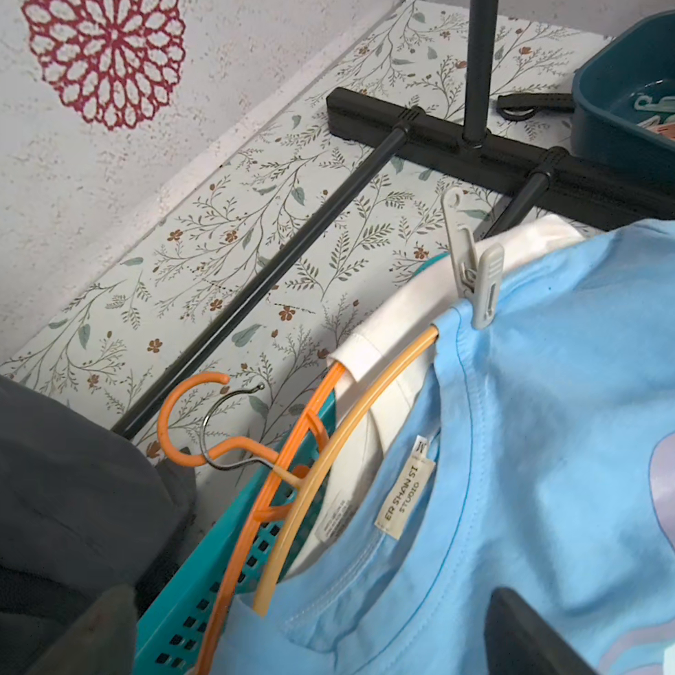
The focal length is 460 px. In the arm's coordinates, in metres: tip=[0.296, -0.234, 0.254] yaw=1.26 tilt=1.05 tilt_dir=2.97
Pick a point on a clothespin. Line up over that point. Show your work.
Clothespin: at (478, 271)
Where the gripper would land: (388, 640)
Error right in the picture ≈ 0.062 m
Error up in the picture ≈ 0.150 m
Picture right, in the arm's axes = (cos(yaw), sin(yaw)) = (cos(1.26), sin(1.26)) = (0.306, 0.952)
Picture up, in the arm's axes = (-sin(yaw), cos(yaw)) = (-0.952, 0.306)
Move = error right × picture right + error up × picture up = 0.062 × (0.306, 0.952) + 0.150 × (-0.952, 0.306) = (-0.124, 0.105) m
New position = tip + move = (0.296, -0.234) + (-0.124, 0.105) = (0.172, -0.129) m
Distance to move = √((-0.124)² + 0.105²) = 0.162 m
Already lined up (within 0.02 m)? 0.162 ≥ 0.02, so no
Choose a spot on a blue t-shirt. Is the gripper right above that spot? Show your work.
Blue t-shirt: at (665, 429)
Where the gripper would land: (388, 640)
Error right in the picture ≈ 0.130 m
Error up in the picture ≈ 0.073 m
Picture right, in the arm's axes = (cos(yaw), sin(yaw)) = (cos(1.26), sin(1.26)) = (0.306, 0.952)
Picture up, in the arm's axes = (-sin(yaw), cos(yaw)) = (-0.952, 0.306)
Move = error right × picture right + error up × picture up = 0.130 × (0.306, 0.952) + 0.073 × (-0.952, 0.306) = (-0.030, 0.146) m
New position = tip + move = (0.296, -0.234) + (-0.030, 0.146) = (0.266, -0.088) m
Distance to move = √((-0.030)² + 0.146²) = 0.149 m
Lined up (within 0.02 m)? 0.149 ≥ 0.02, so no
